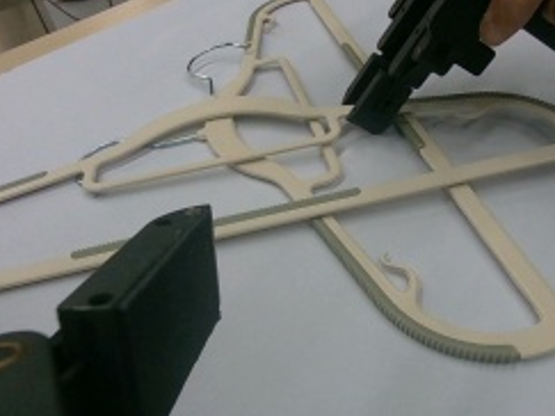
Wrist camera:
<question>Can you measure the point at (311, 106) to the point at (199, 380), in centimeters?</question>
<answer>Approximately 20.0 centimeters.</answer>
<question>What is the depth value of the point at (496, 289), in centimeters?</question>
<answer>Approximately 21.4 centimeters.</answer>
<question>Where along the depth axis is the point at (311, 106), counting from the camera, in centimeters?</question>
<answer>Approximately 34.1 centimeters.</answer>
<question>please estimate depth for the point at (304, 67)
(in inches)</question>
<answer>Approximately 15.2 inches.</answer>
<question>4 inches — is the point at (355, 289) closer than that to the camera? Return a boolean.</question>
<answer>False</answer>
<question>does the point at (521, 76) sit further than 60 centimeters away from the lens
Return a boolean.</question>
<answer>False</answer>
